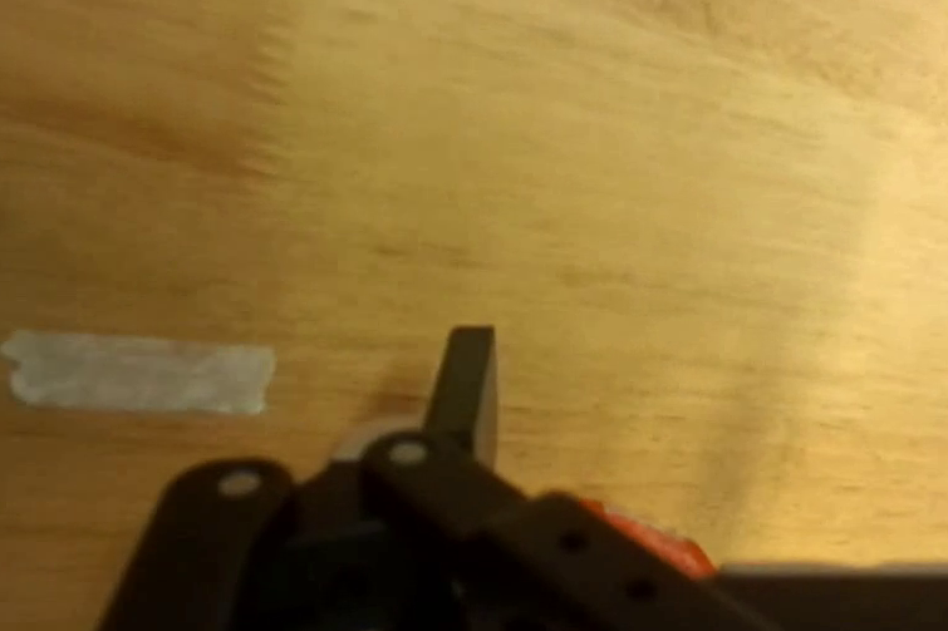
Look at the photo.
To grasp the pale tape strip near 140,373, what opening width is needed? Answer in a sentence.
Answer: It's about 0.013 meters across.
how far away is the pale tape strip near 140,373 from the camera in this shot
Tell me briefly.
Answer: Roughly 0.157 meters.
